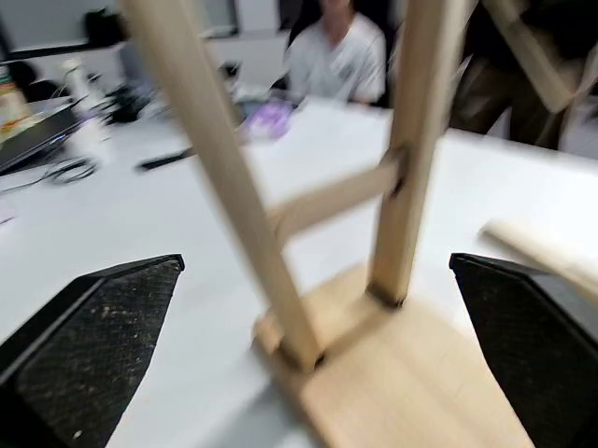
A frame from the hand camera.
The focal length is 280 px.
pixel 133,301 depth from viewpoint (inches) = 2.9
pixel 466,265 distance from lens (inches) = 3.5
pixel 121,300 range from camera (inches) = 2.7
